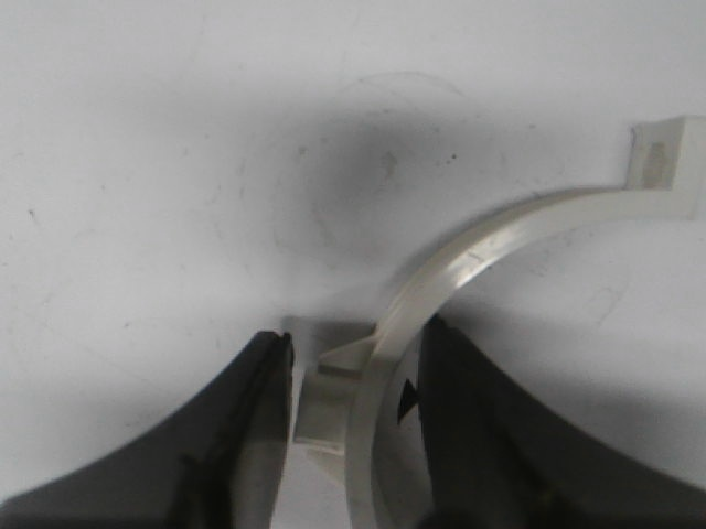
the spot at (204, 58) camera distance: 13.1 centimeters
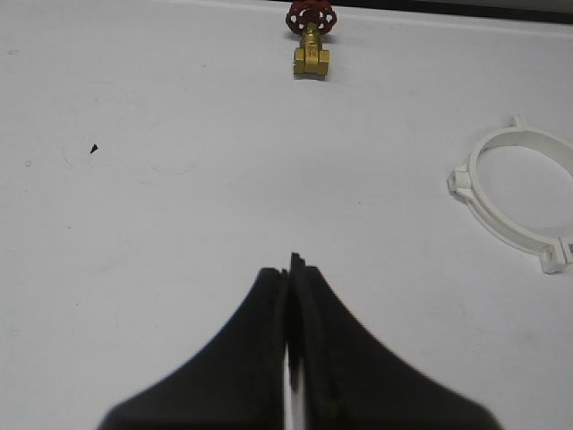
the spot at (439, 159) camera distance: 40.6 centimeters
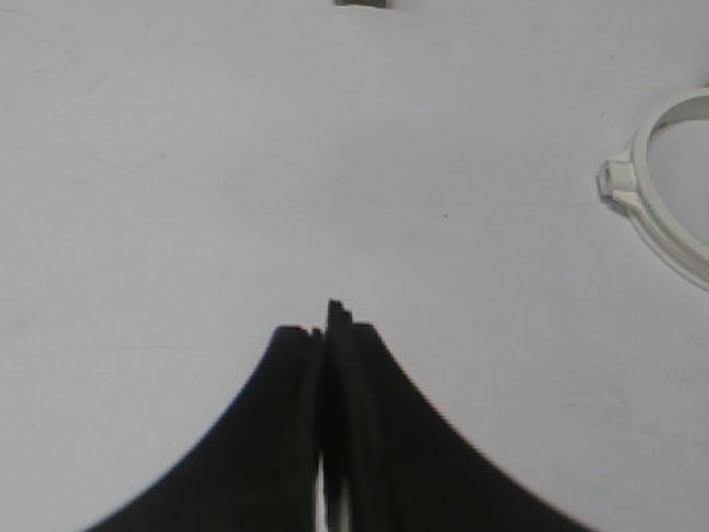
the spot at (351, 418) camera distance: 9.2 centimeters
